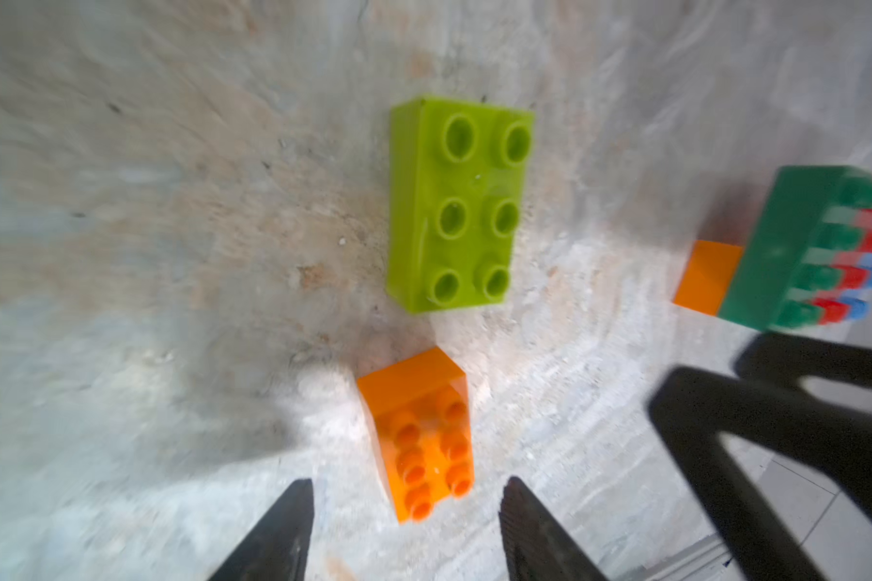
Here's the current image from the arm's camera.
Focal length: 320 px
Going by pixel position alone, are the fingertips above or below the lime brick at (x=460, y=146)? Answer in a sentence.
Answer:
The fingertips appear below the lime brick at (x=460, y=146) in the picture.
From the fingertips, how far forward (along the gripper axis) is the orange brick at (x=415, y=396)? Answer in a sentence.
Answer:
The axial distance from the jaws to the orange brick at (x=415, y=396) is 1.0 centimetres.
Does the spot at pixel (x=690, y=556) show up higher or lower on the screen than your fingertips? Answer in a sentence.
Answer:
In the frame, the spot at pixel (x=690, y=556) appears lower than the fingertips.
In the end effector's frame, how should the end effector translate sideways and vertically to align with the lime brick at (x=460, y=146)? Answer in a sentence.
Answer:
Aligning the claw with the lime brick at (x=460, y=146) in the tool frame takes 1.3 centimetres right and 8.5 centimetres up.
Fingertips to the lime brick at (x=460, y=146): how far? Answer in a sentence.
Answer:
The separation between the fingertips and the lime brick at (x=460, y=146) measures 8.8 centimetres.
